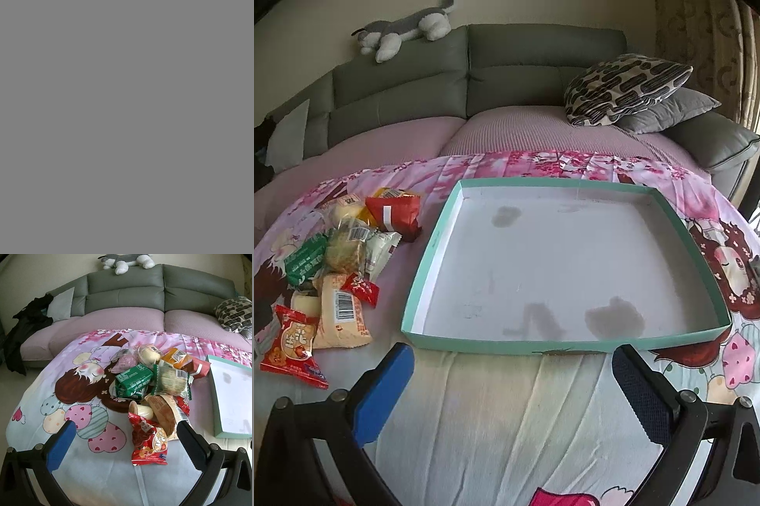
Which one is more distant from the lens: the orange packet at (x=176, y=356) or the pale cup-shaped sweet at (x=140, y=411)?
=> The orange packet.
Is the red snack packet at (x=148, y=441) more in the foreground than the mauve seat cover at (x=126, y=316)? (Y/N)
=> Y.
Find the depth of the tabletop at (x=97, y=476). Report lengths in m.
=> 0.139 m.
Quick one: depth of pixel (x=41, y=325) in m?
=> 0.904 m.
